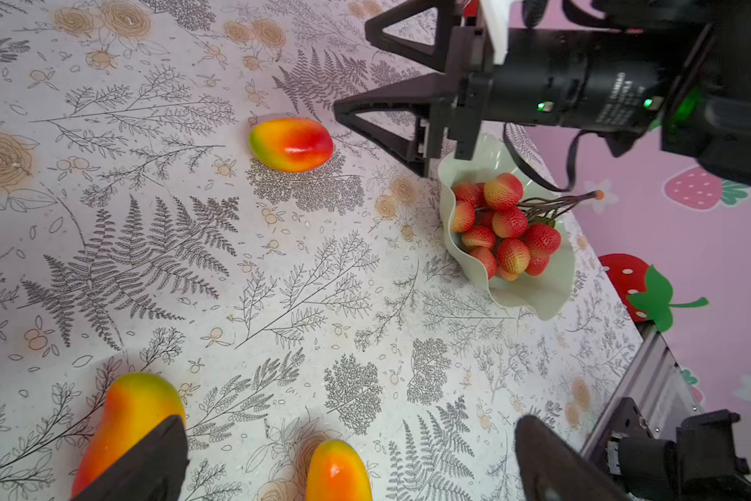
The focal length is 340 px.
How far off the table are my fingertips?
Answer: 198 mm
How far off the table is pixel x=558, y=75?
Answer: 225 mm
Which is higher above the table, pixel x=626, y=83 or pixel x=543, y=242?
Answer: pixel x=626, y=83
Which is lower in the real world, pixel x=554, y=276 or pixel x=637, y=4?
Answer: pixel x=554, y=276
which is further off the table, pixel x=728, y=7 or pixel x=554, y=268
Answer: pixel x=728, y=7
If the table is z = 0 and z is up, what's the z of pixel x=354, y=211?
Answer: 0 mm
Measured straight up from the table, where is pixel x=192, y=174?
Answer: 0 mm
